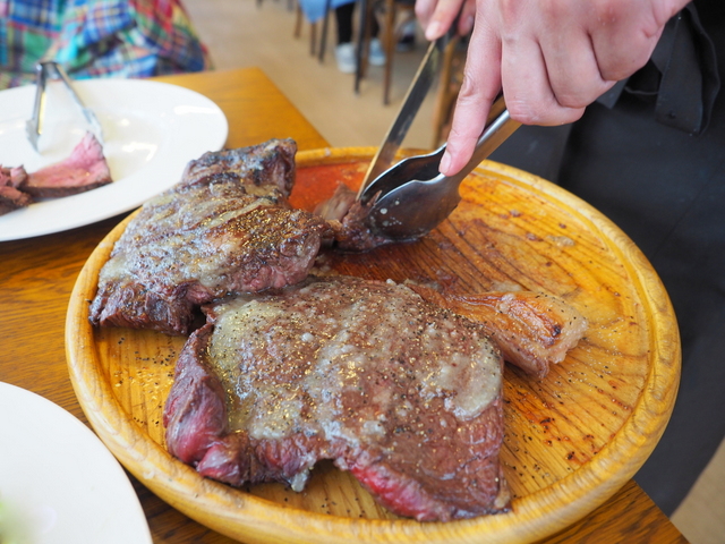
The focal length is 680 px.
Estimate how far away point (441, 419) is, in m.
0.350
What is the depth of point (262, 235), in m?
0.411
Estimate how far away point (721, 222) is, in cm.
50.8
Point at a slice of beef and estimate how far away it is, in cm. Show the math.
Position in the image: (344, 396)
Edges: (178, 368), (501, 423)
Span in the image = √((501 − 178)² + (423 − 368)²) = 328 px
Actual span ≈ 17.0 cm
Depth = focal length × actual span / span in the image = 680 × 17.0 / 328 = 35.2 cm
